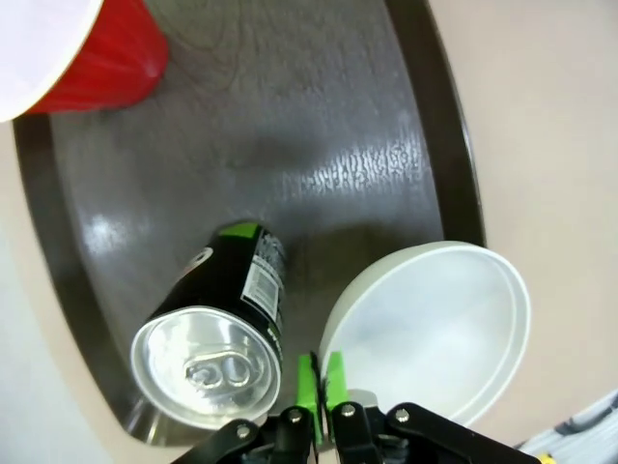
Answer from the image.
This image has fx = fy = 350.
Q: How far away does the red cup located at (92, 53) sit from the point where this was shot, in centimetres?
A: The red cup located at (92, 53) sits about 10 centimetres away.
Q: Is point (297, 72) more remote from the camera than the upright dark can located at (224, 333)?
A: yes
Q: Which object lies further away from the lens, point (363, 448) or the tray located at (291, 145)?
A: It would be the tray located at (291, 145).
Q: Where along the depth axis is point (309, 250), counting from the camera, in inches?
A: It's 9 inches away.
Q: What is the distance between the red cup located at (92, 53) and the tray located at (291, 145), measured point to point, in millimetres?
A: approx 128 millimetres
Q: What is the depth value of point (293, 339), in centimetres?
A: Roughly 24 centimetres.
